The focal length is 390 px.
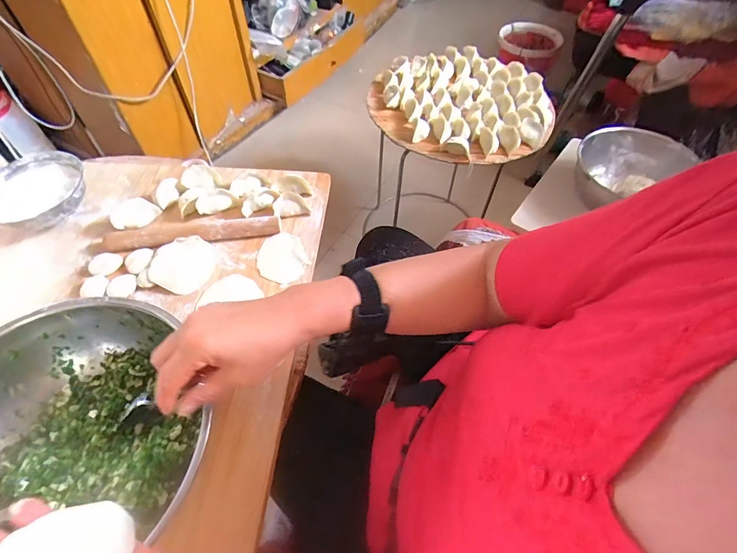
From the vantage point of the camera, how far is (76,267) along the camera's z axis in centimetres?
56.5

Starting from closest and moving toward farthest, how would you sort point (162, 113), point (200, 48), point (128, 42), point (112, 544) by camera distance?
point (112, 544) < point (128, 42) < point (162, 113) < point (200, 48)

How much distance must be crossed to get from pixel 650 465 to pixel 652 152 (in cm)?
83.5

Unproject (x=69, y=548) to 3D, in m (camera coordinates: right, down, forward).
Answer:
(-0.182, 0.166, 0.235)

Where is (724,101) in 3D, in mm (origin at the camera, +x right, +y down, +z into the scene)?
(971, -477, 1079)

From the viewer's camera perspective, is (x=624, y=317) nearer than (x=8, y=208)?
Yes

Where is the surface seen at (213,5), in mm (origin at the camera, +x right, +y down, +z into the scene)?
(-491, -858, 1266)

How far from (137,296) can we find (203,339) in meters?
0.306

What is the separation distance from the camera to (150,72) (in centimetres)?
111.8

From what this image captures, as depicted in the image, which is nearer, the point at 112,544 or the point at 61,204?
the point at 112,544

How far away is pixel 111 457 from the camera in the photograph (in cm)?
35.4

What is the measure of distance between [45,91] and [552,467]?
1.474 meters

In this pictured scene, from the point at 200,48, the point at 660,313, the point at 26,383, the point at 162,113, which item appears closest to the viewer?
the point at 660,313

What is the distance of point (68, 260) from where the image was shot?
57.0 cm

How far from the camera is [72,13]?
93.2cm

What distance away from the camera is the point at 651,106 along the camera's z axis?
1119 mm

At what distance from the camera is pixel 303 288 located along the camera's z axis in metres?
0.337

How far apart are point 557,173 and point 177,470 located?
2.907ft

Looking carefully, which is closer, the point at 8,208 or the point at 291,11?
the point at 8,208

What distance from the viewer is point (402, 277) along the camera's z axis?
0.376 m

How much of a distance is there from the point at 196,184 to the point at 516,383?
1.823ft

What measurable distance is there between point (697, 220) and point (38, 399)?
0.602m

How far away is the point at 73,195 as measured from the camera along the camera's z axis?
1.870ft
